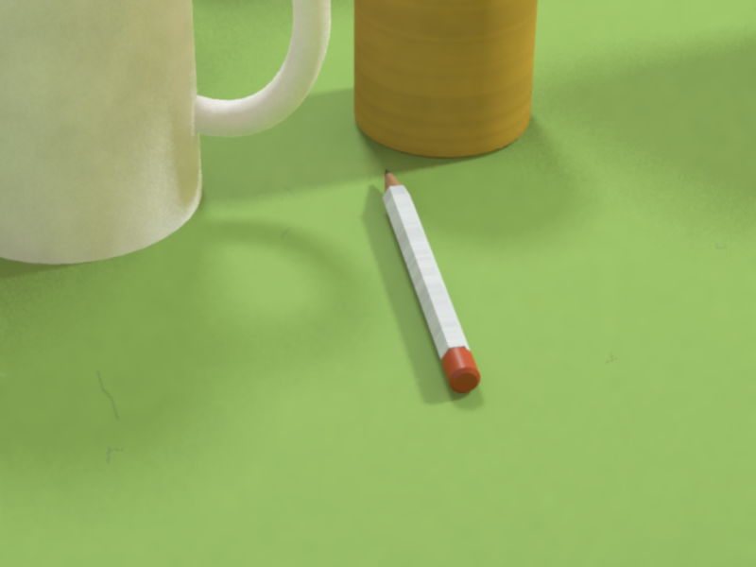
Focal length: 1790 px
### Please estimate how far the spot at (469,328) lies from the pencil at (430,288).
1.4 centimeters.

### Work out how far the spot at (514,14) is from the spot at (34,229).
14.6 centimeters.

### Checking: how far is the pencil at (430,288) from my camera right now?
45.3 centimeters.

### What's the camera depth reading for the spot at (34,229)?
46.8 centimeters.

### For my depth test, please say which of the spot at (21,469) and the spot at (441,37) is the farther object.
The spot at (441,37).

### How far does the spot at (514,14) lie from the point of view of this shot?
50.2 centimeters.

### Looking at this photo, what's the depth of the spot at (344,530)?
38.8 centimeters.

